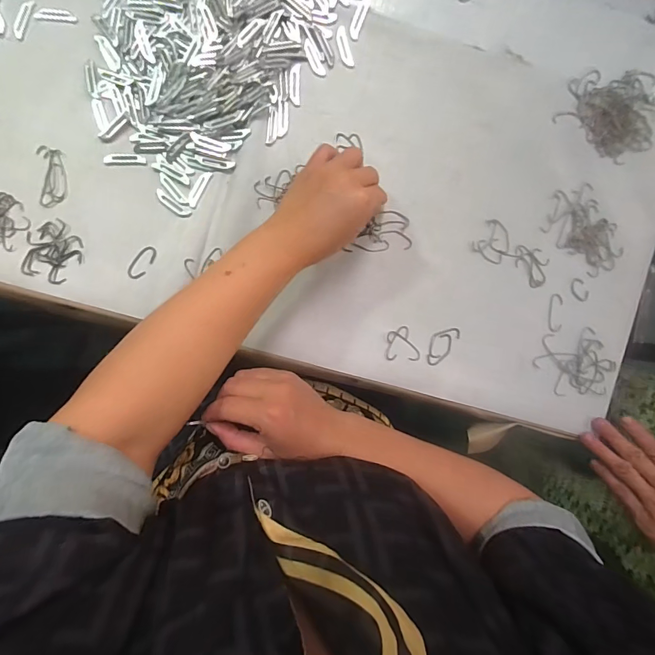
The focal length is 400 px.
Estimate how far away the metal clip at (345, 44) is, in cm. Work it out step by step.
Edges: (339, 26), (350, 67)
True span ≈ 4.5 cm
Span in pixels = √((350 − 339)² + (67 − 26)²) = 42 px
Depth = focal length × true span ÷ span in pixels = 400 × 4.5 ÷ 42 = 42.9 cm
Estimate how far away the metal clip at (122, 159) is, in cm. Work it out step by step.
Edges: (103, 159), (146, 159)
True span ≈ 4.5 cm
Span in pixels = 146 − 103 = 43 px
Depth = focal length × true span ÷ span in pixels = 400 × 4.5 ÷ 43 = 41.9 cm
